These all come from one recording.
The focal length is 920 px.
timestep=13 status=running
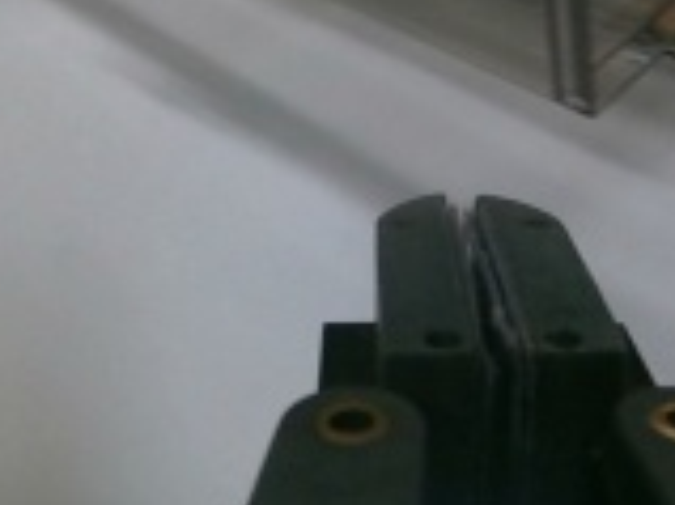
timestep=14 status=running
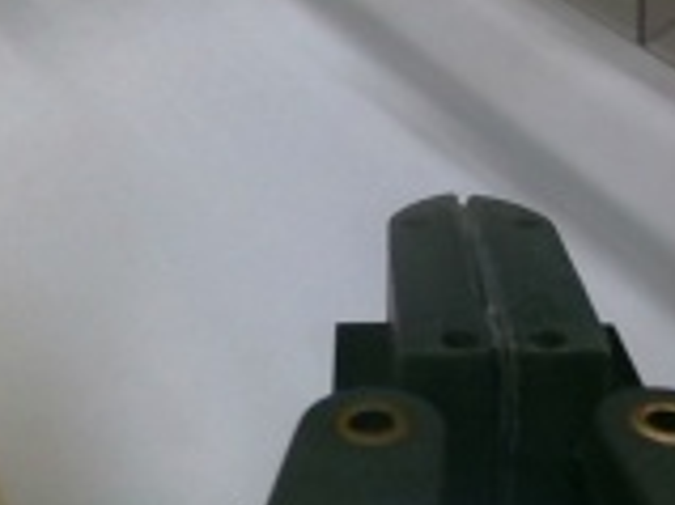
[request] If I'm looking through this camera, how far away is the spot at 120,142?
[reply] 22.2 centimeters
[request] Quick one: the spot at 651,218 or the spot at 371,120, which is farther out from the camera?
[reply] the spot at 371,120
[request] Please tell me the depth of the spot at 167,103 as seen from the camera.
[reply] 22.7 centimeters
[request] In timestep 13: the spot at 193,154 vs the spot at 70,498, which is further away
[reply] the spot at 193,154
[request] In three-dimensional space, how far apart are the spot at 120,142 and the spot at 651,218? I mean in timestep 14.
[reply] 12.3 centimeters
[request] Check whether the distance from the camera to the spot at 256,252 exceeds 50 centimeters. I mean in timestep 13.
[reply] no
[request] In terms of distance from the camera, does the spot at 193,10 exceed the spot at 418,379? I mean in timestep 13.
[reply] yes
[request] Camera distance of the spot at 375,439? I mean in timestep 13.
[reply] 6.9 centimeters
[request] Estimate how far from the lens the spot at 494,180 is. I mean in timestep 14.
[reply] 19.0 centimeters
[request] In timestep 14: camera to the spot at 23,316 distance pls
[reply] 19.4 centimeters
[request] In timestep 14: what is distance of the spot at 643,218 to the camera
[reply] 17.6 centimeters
